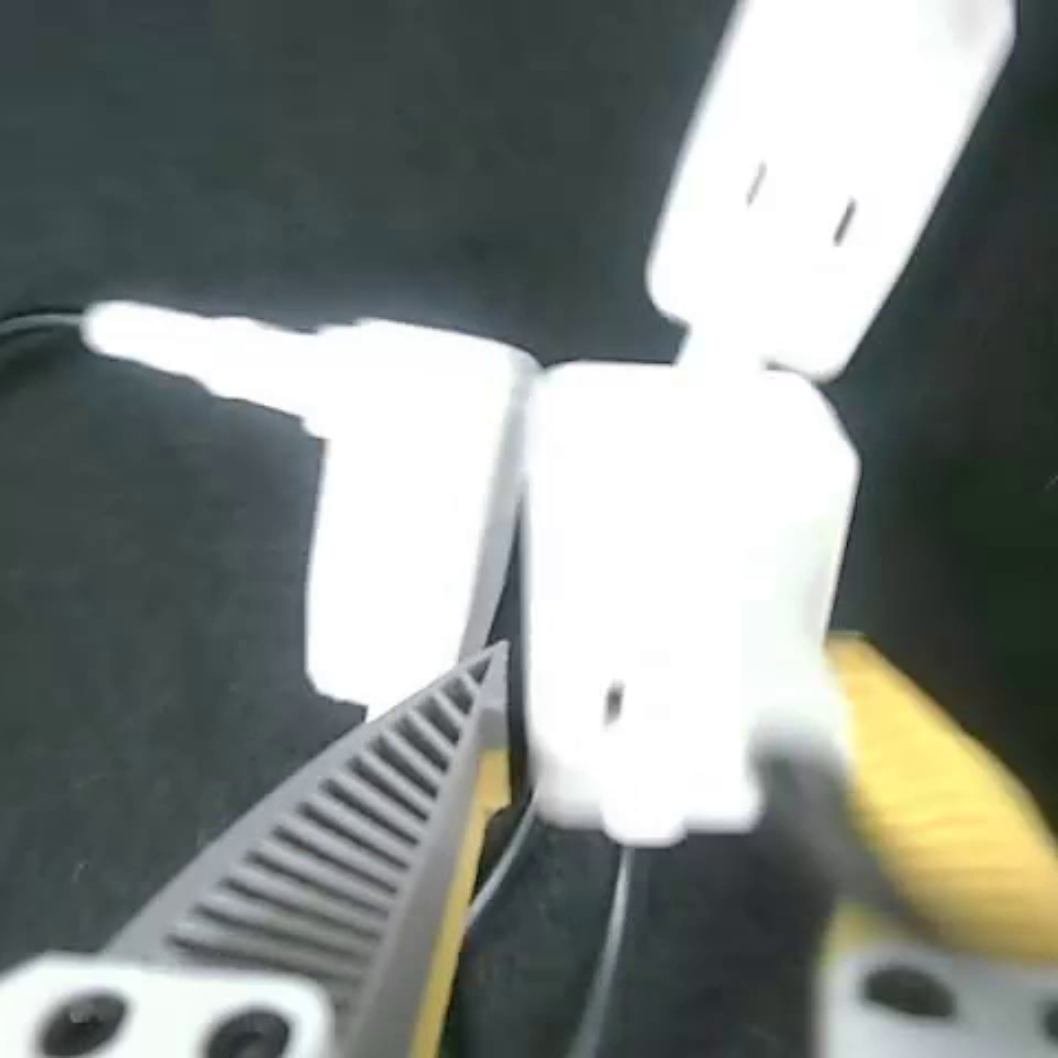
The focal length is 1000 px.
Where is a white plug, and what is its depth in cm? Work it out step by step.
Location: (843, 104)
Endpoints: (698, 121), (930, 211)
Apparent size = √((930 - 698)² + (211 - 121)²) = 249 px
Physical size ≈ 3.0 cm
Distance from the camera = focal length × physical size / apparent size = 1000 × 3.0 / 249 = 12.0 cm
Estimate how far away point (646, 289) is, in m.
0.14
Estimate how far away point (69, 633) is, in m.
0.15
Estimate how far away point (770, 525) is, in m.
0.10
